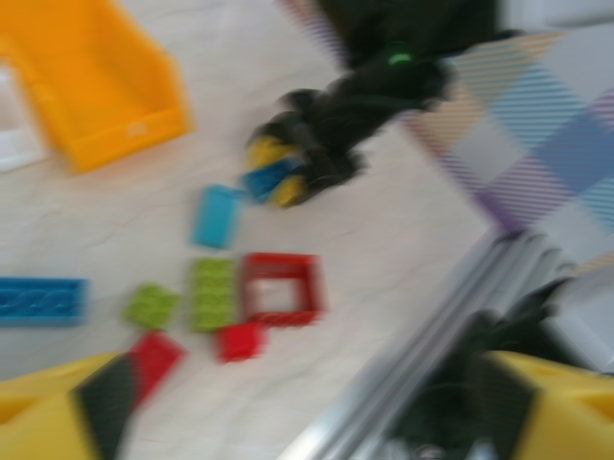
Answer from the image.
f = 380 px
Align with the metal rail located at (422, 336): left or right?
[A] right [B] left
[A]
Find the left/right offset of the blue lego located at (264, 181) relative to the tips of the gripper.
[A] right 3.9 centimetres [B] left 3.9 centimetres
[B]
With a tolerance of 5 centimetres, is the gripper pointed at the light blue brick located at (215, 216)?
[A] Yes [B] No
[B]
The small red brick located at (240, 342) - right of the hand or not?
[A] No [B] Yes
[A]
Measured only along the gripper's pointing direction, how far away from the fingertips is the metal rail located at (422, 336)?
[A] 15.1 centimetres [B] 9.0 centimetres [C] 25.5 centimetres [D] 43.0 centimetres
[C]
